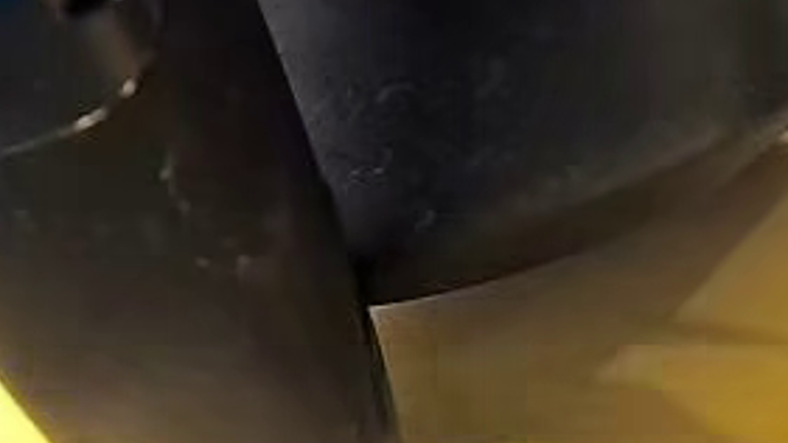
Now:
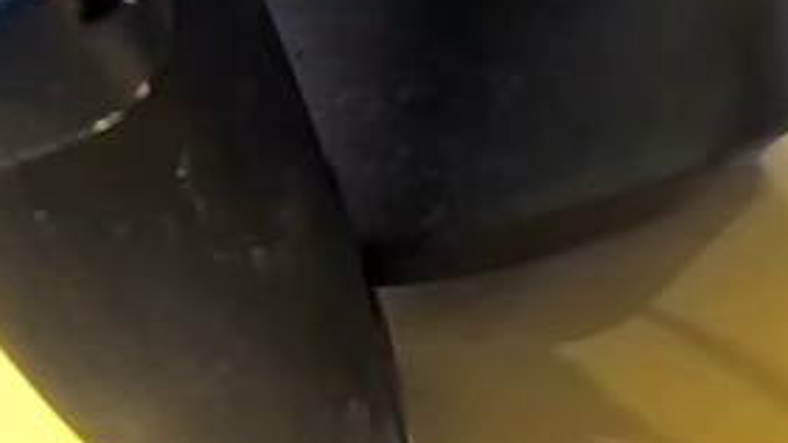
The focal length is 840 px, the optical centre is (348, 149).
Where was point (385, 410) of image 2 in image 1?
on the gripper
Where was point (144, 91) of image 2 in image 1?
on the gripper
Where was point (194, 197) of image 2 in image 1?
on the gripper
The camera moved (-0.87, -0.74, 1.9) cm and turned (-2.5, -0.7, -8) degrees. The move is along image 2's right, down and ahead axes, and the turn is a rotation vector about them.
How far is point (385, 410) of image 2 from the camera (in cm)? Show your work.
In image 1: it moves with the camera, so can't triangulate
Depth ≈ 8.2 cm
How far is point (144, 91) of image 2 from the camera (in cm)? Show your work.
In image 1: it moves with the camera, so can't triangulate
Depth ≈ 5.7 cm
